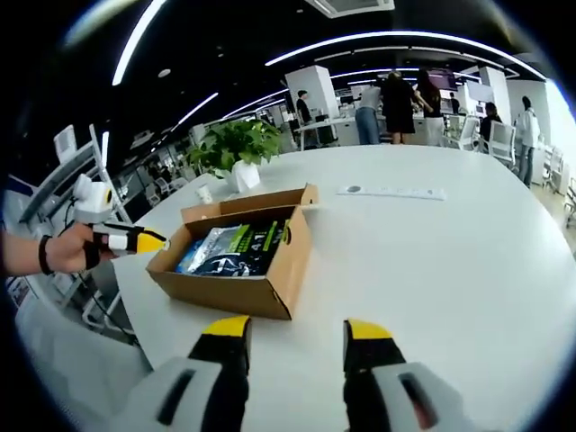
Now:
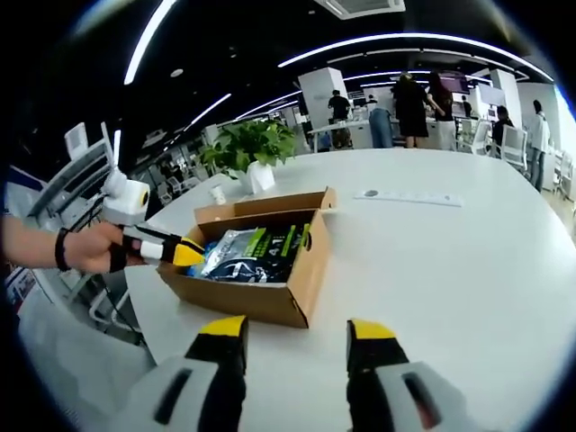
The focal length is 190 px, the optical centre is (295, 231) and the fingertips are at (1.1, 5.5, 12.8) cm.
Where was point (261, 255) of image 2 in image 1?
[244, 250]
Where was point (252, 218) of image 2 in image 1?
[236, 215]
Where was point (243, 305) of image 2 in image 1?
[227, 299]
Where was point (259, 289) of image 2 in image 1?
[241, 282]
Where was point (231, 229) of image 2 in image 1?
[216, 227]
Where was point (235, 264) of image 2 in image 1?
[220, 259]
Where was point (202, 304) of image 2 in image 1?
[190, 301]
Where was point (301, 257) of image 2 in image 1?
[280, 251]
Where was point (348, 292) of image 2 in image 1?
[330, 284]
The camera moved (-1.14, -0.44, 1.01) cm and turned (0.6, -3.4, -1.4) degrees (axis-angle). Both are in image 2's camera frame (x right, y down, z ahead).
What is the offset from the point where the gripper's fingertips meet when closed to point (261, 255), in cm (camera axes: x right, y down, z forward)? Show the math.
In image 1: (244, 250)
Lens distortion: small
With the camera's turn undone = (244, 250) rotated by (-0.6, 3.4, 1.4) degrees = (255, 251)
Disparity in x = 255 - 261 = -6 px, too small to triangulate
Estimated depth ≈ 26.6 cm
Right of the camera = (x - centre x) × depth / focal length = (261 - 295) × 26.6 / 190 = -4.8 cm
Down from the camera = (y - centre y) × depth / focal length = (255 - 231) × 26.6 / 190 = 3.4 cm
From the fingertips = (right, down, depth) - fingertips = (-4.8, 3.4, 26.6) - (1.1, 5.5, 12.8) = (-5.9, -2.1, 13.8) cm
Is that point where the fingertips would close? no
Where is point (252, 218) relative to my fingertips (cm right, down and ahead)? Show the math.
In image 1: (236, 215)
Lens distortion: small
With the camera's turn undone = (236, 215) rotated by (-0.6, 3.4, 1.4) degrees = (249, 216)
Disparity in x = 249 - 252 = -3 px, too small to triangulate
Estimated depth ≈ 34.2 cm
Right of the camera ≈ -8.0 cm
Down from the camera ≈ -2.4 cm
From the fingertips = (right, down, depth) - fingertips = (-8.0, -2.4, 34.2) - (1.1, 5.5, 12.8) = (-9.1, -7.9, 21.4) cm
Is that point where the fingertips would close? no
